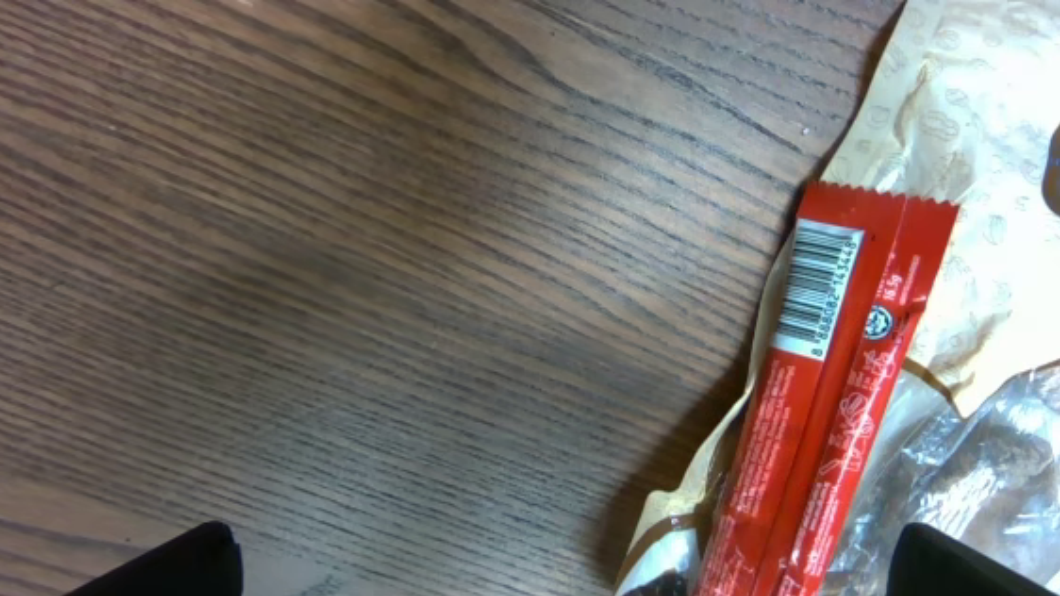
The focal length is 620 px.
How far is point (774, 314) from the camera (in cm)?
16.0
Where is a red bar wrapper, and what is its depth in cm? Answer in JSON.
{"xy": [870, 236], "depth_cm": 14.4}
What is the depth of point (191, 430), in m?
0.165
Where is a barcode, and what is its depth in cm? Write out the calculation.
Location: (825, 244)
Endpoints: (799, 353), (831, 225)
Span in the image = √((831 − 799)² + (353 − 225)²) = 132 px
Actual span ≈ 3.2 cm
Distance from the camera = focal length × actual span / span in the image = 620 × 3.2 / 132 = 15.0 cm
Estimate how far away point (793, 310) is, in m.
0.152
